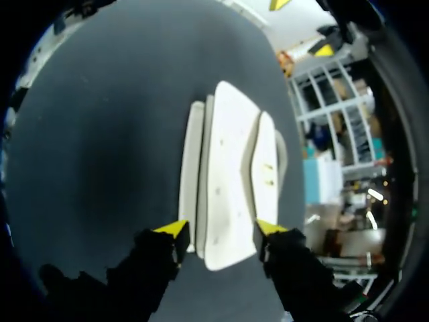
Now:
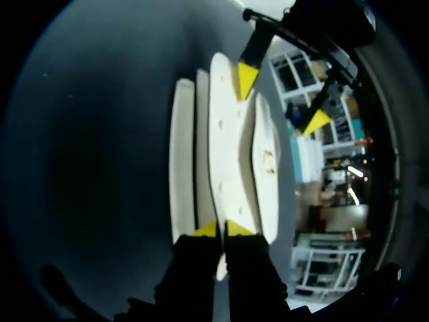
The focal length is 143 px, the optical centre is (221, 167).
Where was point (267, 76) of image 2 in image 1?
[281, 96]
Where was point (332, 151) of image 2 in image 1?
[353, 173]
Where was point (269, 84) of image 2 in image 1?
[283, 103]
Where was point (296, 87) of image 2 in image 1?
[319, 106]
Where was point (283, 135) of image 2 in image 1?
[294, 154]
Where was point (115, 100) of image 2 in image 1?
[144, 115]
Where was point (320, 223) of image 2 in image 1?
[336, 247]
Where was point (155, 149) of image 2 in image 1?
[171, 154]
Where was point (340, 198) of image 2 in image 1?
[358, 222]
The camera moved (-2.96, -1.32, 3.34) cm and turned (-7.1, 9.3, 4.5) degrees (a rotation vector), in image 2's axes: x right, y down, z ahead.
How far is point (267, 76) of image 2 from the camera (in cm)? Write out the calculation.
In image 1: (281, 96)
Lens distortion: too large to triangulate
Estimated depth ~ 37.9 cm
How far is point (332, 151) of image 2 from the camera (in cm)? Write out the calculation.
In image 1: (353, 173)
Lens distortion: too large to triangulate
Estimated depth ~ 208.0 cm
